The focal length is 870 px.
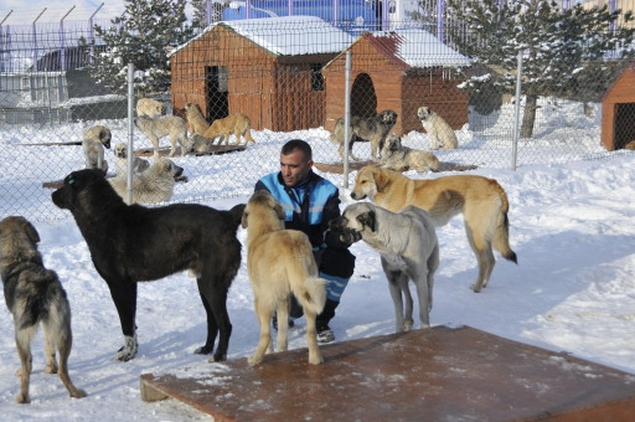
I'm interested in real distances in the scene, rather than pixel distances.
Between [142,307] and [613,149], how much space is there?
13950 millimetres

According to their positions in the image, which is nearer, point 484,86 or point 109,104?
point 484,86

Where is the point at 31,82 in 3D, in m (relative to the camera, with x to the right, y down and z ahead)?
(-8.20, -3.68, 24.78)

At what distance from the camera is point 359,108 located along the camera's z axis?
2337cm

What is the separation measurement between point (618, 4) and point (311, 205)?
17.8 metres

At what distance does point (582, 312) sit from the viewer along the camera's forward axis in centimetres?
668

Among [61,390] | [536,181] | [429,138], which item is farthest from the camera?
[429,138]

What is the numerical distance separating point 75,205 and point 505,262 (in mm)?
4484

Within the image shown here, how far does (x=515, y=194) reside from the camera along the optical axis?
11410 millimetres

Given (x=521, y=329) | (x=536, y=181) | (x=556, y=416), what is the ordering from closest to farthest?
(x=556, y=416) → (x=521, y=329) → (x=536, y=181)

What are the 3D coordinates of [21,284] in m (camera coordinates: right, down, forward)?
(-1.62, 0.40, 4.73)

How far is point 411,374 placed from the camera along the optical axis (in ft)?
15.6

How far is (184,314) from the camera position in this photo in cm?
668

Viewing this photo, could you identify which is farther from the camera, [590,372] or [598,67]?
[598,67]

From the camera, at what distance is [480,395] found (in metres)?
4.42

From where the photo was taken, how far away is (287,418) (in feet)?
13.3

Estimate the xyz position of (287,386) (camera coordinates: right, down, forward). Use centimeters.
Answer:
(-16, 91, 453)

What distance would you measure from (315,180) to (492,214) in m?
1.98

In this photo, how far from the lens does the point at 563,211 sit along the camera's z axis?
1051 centimetres

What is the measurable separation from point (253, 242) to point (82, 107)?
20.8 m

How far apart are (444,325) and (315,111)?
16642mm

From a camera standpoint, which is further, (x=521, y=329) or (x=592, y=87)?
(x=592, y=87)

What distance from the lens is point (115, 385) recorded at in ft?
16.8
